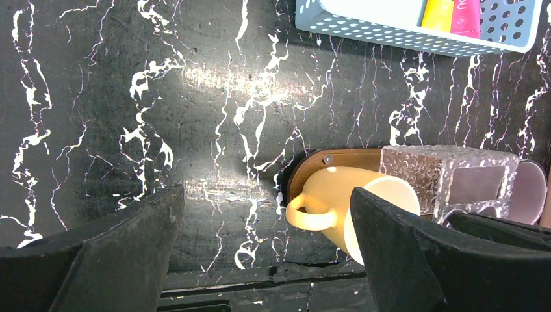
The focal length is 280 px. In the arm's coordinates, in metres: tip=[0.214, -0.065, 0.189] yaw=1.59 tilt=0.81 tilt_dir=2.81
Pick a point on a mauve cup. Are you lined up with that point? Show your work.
Mauve cup: pixel (531, 180)
Spot straight below the gripper: (214, 156)
Offset right in the picture ≈ 0.366 m
Offset up in the picture ≈ -0.032 m
Picture right, in the arm's axes = (cos(yaw), sin(yaw)) = (cos(1.59), sin(1.59)) = (-0.019, 1.000)
Picture up, in the arm's axes = (-sin(yaw), cos(yaw)) = (-1.000, -0.019)
Move = offset right × picture right + offset up × picture up = 0.366 × (-0.019, 1.000) + (-0.032) × (-1.000, -0.019) = (0.025, 0.367) m
New position = tip + move = (0.214, -0.065) + (0.025, 0.367) = (0.239, 0.302) m
Distance to move = √(0.025² + 0.367²) = 0.368 m
Lined up (within 0.02 m)? 0.368 ≥ 0.02, so no
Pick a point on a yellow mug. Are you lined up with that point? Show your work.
Yellow mug: pixel (324, 197)
Spot straight below the gripper: (214, 156)
Offset right in the picture ≈ 0.084 m
Offset up in the picture ≈ -0.032 m
Picture right, in the arm's axes = (cos(yaw), sin(yaw)) = (cos(1.59), sin(1.59)) = (-0.019, 1.000)
Picture up, in the arm's axes = (-sin(yaw), cos(yaw)) = (-1.000, -0.019)
Move = offset right × picture right + offset up × picture up = 0.084 × (-0.019, 1.000) + (-0.032) × (-1.000, -0.019) = (0.030, 0.085) m
New position = tip + move = (0.214, -0.065) + (0.030, 0.085) = (0.244, 0.020) m
Distance to move = √(0.030² + 0.085²) = 0.090 m
Lined up (within 0.02 m)? 0.090 ≥ 0.02, so no
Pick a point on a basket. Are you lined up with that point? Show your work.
Basket: pixel (341, 19)
Spot straight below the gripper: (214, 156)
Offset right in the picture ≈ 0.114 m
Offset up in the picture ≈ 0.136 m
Picture right, in the arm's axes = (cos(yaw), sin(yaw)) = (cos(1.59), sin(1.59)) = (-0.019, 1.000)
Picture up, in the arm's axes = (-sin(yaw), cos(yaw)) = (-1.000, -0.019)
Move = offset right × picture right + offset up × picture up = 0.114 × (-0.019, 1.000) + 0.136 × (-1.000, -0.019) = (-0.138, 0.111) m
New position = tip + move = (0.214, -0.065) + (-0.138, 0.111) = (0.076, 0.046) m
Distance to move = √((-0.138)² + 0.111²) = 0.177 m
Lined up (within 0.02 m)? 0.177 ≥ 0.02, so no
